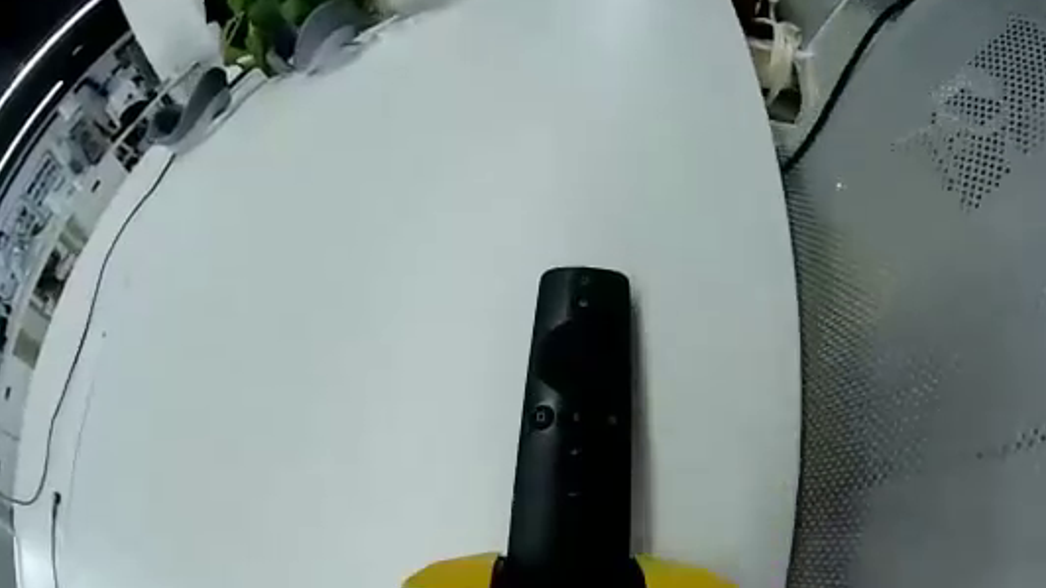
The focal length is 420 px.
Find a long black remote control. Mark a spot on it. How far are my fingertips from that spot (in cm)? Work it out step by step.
Where the fingertips would meet: pixel (562, 509), depth ~ 12.4 cm
Long black remote control: pixel (565, 567), depth ~ 10.2 cm
Forward = object depth - fingertip depth = 10.2 - 12.4 = -2.2 cm
Right of the fingertips ~ 0.1 cm
Down from the fingertips ~ 0.9 cm
Distance = sqrt(forward**2 + right**2 + down**2) = sqrt((-2.2)**2 + 0.1**2 + 0.9**2) = 2.4 cm
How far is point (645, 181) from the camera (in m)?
0.210
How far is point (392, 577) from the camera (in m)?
0.136
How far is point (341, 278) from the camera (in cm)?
20.1
